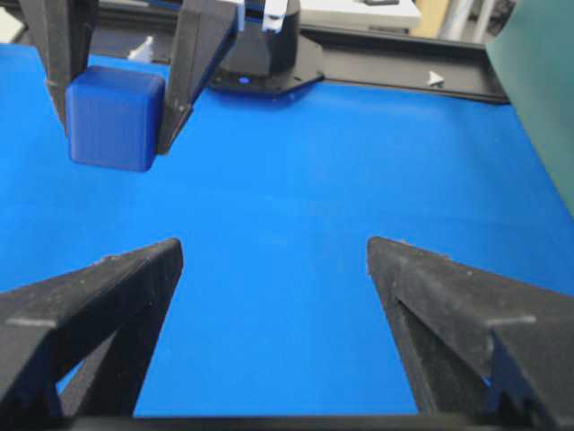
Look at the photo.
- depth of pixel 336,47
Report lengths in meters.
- 0.843 m
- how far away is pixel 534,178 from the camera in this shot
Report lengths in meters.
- 0.673 m
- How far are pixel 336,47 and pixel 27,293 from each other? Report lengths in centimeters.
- 79.6 cm
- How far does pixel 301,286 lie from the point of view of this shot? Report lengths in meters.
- 0.515 m
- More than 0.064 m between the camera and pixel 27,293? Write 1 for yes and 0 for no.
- 1
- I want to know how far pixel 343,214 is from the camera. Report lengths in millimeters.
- 590 mm
